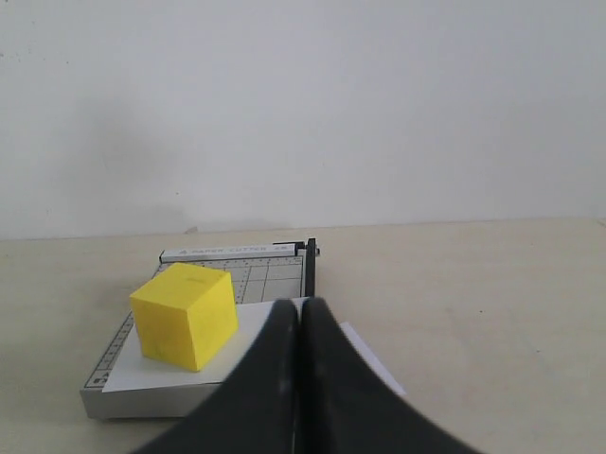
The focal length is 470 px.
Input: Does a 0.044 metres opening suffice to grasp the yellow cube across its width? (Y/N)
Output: N.
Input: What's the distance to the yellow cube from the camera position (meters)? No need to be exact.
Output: 0.36 metres.
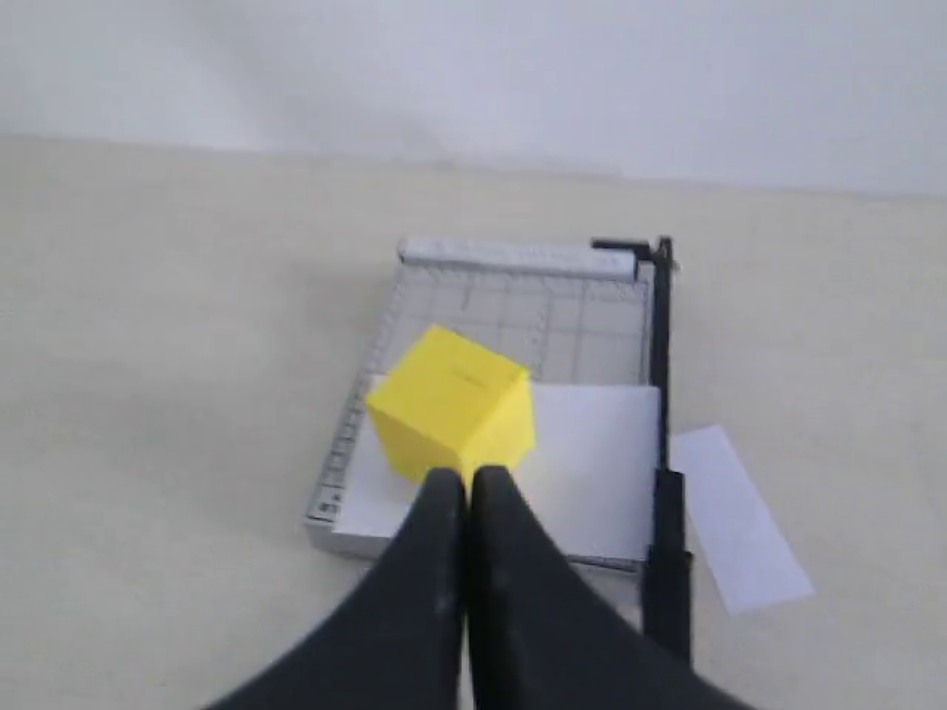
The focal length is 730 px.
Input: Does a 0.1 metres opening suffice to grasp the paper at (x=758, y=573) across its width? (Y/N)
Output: Y.
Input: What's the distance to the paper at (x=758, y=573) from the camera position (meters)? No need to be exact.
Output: 0.38 metres.
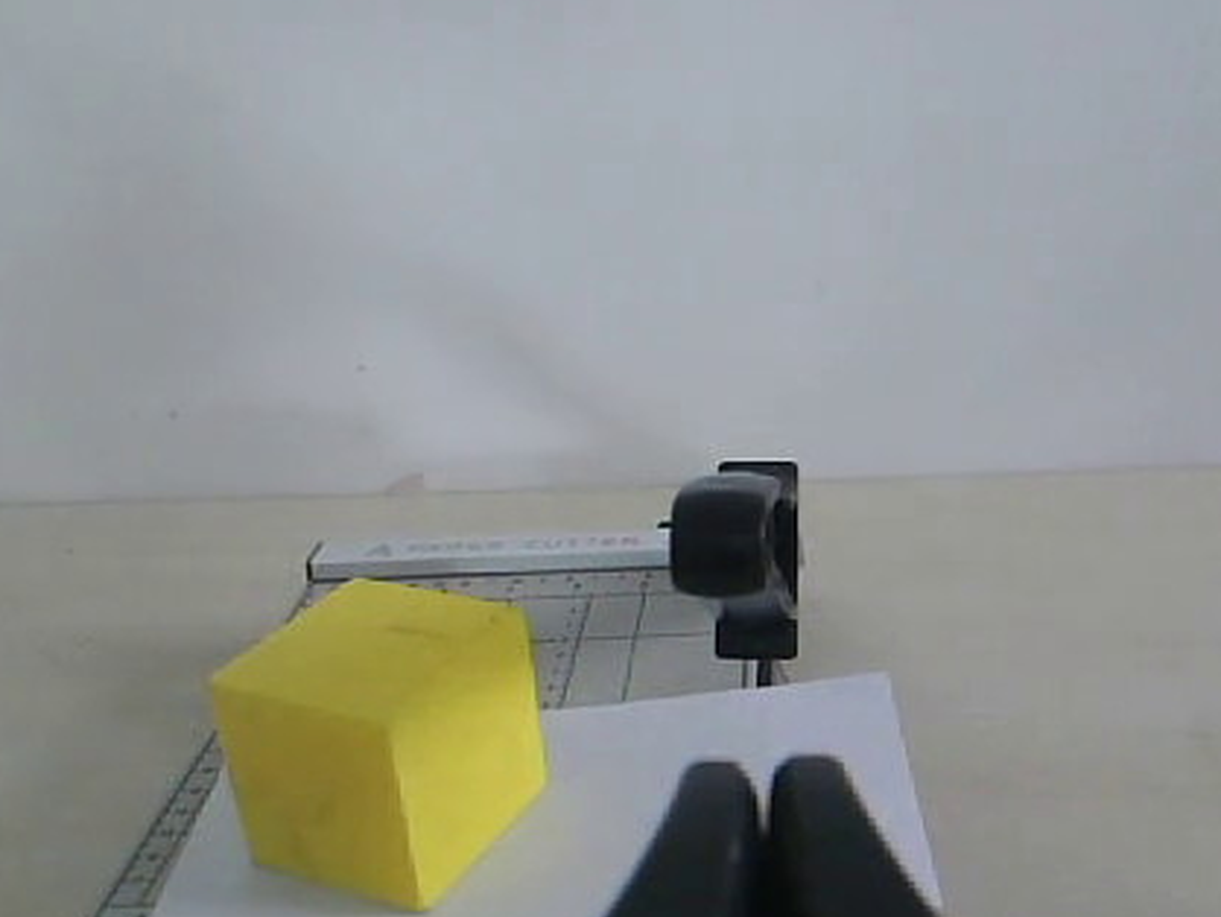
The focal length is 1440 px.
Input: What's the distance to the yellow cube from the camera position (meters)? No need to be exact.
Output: 0.36 metres.
